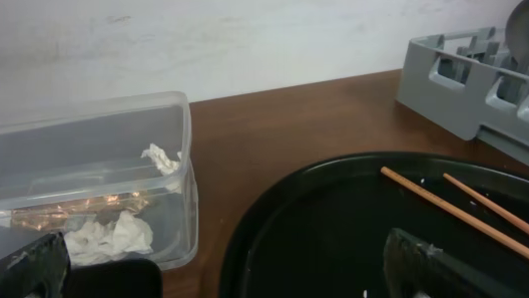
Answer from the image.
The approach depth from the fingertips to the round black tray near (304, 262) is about 14.0 centimetres.
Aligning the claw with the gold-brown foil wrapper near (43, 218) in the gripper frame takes 17.7 centimetres left and 13.8 centimetres down.
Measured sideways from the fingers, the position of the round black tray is 6.9 centimetres right.
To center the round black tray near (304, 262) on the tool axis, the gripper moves 6.9 centimetres right and 16.0 centimetres down.
